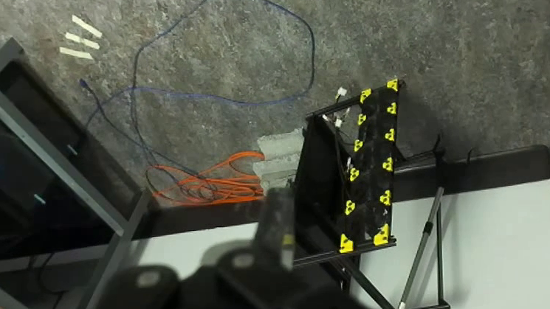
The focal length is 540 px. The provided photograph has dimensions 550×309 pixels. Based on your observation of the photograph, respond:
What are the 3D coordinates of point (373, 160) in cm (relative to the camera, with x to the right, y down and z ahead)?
(28.8, 1.7, 155.5)

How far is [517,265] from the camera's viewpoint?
156.9 centimetres

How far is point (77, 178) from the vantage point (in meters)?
2.238

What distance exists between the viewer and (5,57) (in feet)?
6.777

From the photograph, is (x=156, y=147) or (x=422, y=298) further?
(x=156, y=147)

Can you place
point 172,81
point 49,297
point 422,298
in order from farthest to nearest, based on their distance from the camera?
point 49,297
point 172,81
point 422,298

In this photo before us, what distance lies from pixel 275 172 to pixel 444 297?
0.770 metres

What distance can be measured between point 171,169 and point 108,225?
0.347 metres

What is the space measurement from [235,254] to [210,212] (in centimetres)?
230.9

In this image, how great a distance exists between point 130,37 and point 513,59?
1.273 metres

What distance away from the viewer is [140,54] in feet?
6.412

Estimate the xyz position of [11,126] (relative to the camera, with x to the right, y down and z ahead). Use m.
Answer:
(-0.942, -0.104, 2.063)

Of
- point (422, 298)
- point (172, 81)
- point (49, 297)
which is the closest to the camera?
point (422, 298)

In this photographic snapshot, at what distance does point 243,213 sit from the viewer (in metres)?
2.298

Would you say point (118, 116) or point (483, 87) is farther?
point (118, 116)

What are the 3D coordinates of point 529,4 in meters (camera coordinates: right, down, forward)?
(0.734, -0.433, 1.486)

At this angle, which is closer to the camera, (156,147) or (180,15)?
(180,15)

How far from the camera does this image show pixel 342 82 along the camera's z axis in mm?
1829

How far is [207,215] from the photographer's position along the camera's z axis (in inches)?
94.15

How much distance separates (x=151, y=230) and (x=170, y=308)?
2.471 metres

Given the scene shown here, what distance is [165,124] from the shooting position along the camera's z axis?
2.184 meters

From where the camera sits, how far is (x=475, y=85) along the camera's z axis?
1712 mm

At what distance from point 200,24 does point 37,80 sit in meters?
0.772
